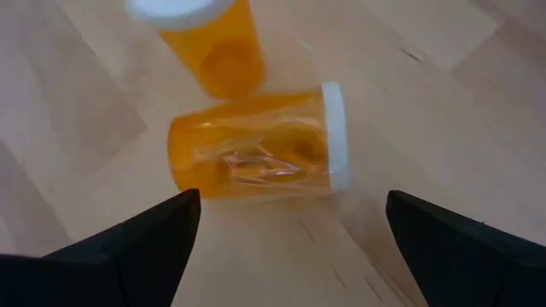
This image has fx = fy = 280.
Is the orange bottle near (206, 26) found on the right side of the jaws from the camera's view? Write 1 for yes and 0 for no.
0
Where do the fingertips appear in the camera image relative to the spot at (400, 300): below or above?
above
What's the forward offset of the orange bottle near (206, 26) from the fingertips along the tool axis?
approximately 0.9 centimeters
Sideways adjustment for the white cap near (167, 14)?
left 4.5 centimeters
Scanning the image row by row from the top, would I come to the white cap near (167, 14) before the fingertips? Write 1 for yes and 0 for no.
1
